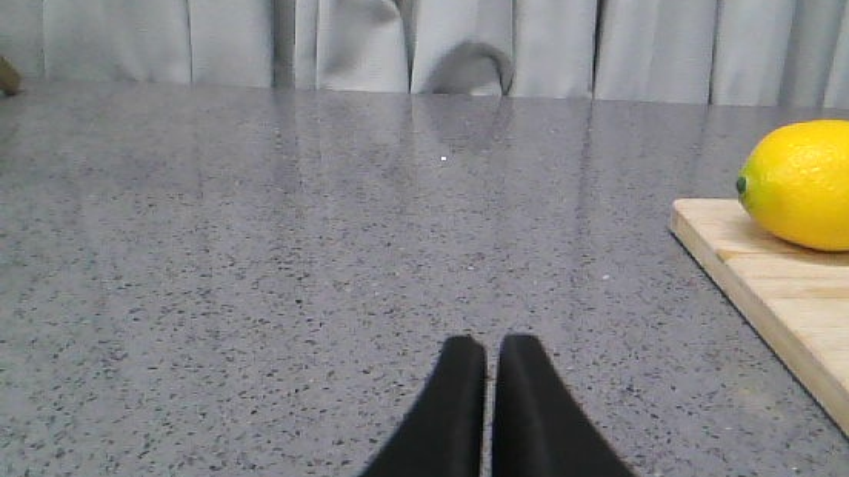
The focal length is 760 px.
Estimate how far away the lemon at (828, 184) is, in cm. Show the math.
True size ≈ 6.2 cm
Edges: (828, 120), (828, 251)
Size in pixels = 251 − 120 = 131 px
Distance from the camera = focal length × true size / size in pixels = 760 × 6.2 / 131 = 36.0 cm
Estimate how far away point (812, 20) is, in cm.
76.0
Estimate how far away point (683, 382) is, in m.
0.292
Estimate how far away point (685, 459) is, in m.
0.251
